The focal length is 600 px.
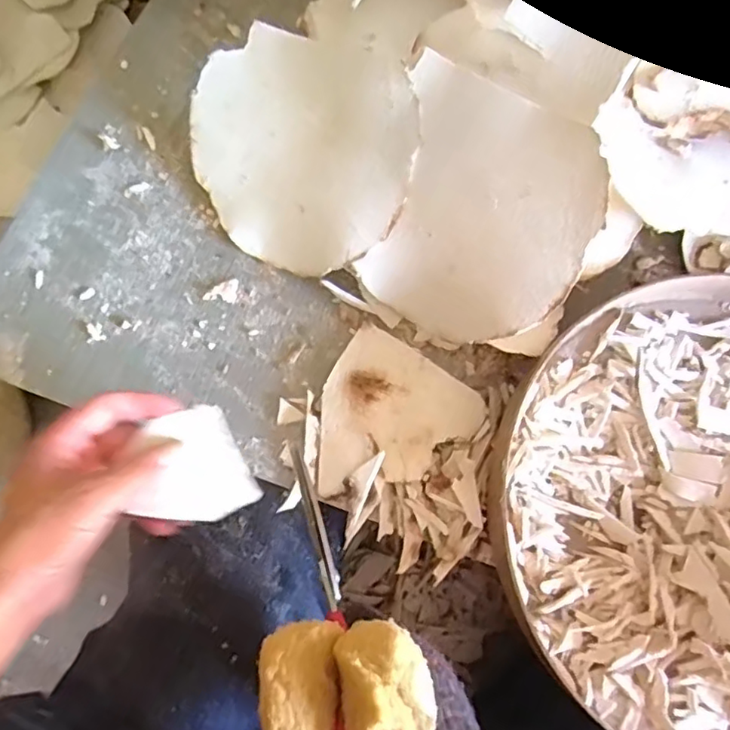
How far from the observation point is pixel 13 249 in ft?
1.51

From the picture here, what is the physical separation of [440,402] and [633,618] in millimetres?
174

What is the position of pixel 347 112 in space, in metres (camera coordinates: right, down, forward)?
(-0.012, -0.174, 0.416)

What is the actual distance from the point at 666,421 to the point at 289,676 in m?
0.28

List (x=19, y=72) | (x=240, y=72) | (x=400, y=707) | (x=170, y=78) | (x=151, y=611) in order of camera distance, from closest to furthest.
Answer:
(x=400, y=707) < (x=151, y=611) < (x=240, y=72) < (x=170, y=78) < (x=19, y=72)

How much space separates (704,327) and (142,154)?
446 mm

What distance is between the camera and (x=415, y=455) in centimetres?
40.4

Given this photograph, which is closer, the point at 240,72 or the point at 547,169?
the point at 547,169

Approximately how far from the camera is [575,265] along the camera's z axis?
1.183 feet

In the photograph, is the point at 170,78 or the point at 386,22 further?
the point at 170,78

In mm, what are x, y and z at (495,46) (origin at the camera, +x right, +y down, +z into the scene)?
(85, -206, 390)

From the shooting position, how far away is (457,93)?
0.39 meters

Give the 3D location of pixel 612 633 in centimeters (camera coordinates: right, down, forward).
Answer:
(14.7, 16.0, 35.8)

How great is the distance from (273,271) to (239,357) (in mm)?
72

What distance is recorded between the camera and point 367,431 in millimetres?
408

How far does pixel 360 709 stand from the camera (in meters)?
0.26

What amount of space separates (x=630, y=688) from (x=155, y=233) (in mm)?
442

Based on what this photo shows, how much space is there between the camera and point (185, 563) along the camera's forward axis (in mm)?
416

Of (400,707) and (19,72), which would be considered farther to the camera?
(19,72)

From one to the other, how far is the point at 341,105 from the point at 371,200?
0.07 metres

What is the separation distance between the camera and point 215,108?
447mm

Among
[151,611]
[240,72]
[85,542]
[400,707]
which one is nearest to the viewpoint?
[400,707]

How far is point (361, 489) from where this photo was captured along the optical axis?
39.2cm
